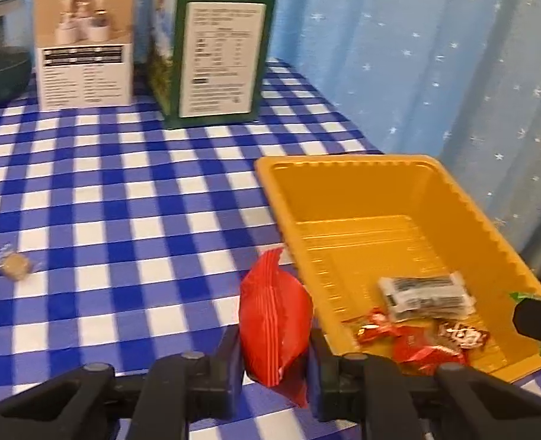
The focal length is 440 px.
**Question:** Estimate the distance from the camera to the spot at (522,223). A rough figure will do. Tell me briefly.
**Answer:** About 111cm from the camera.

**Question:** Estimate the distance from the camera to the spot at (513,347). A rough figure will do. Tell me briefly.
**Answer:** About 34cm from the camera.

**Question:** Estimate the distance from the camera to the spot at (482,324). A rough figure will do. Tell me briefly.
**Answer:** About 38cm from the camera.

